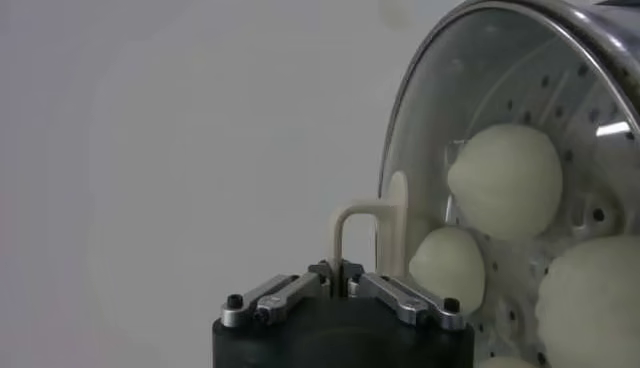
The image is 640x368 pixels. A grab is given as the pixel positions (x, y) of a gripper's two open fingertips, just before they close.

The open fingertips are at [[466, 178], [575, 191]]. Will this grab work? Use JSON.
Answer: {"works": true}

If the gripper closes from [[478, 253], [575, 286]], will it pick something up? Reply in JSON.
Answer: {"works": false, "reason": "misses"}

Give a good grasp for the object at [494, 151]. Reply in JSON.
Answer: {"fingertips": [[490, 242], [510, 115]]}

